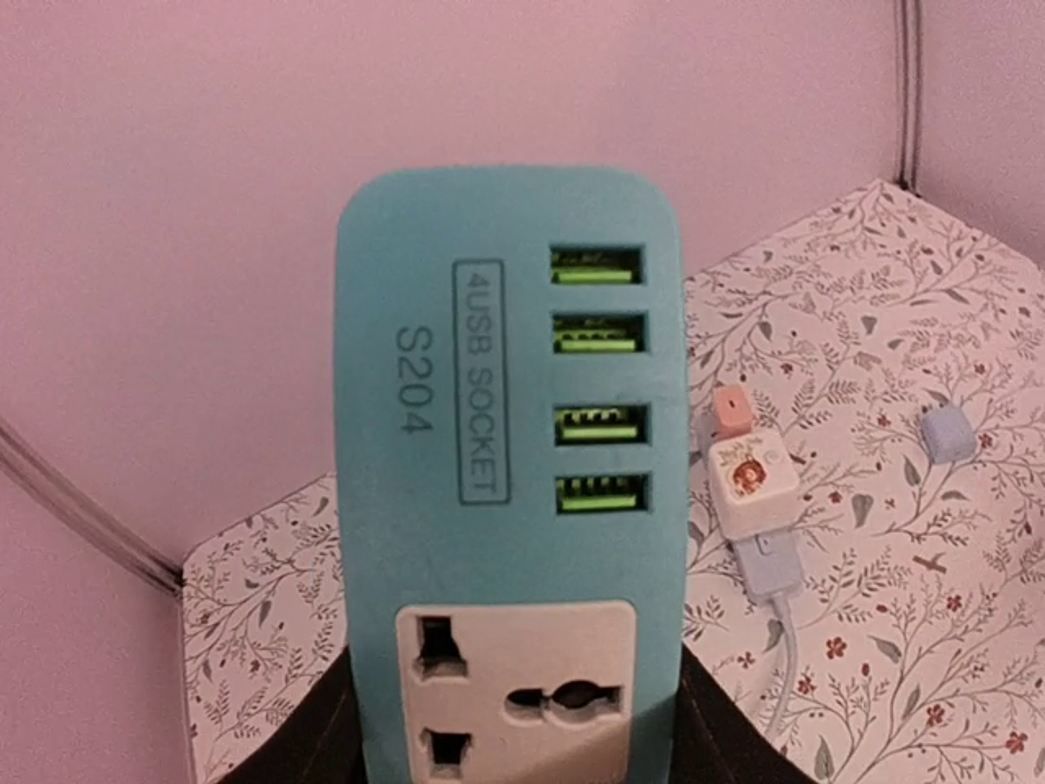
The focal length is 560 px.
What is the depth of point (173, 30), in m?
0.31
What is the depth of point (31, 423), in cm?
42.7
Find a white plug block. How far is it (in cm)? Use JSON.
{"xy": [516, 690], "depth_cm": 7.5}
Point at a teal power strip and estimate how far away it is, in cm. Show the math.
Pixel: (513, 432)
Opposite edges: (338, 475), (686, 475)
Size in the image = 686 − 338 = 348 px
True size ≈ 4.8 cm
Distance from the camera = focal length × true size ÷ size in the image = 560 × 4.8 ÷ 348 = 7.7 cm
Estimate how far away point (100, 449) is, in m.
0.48
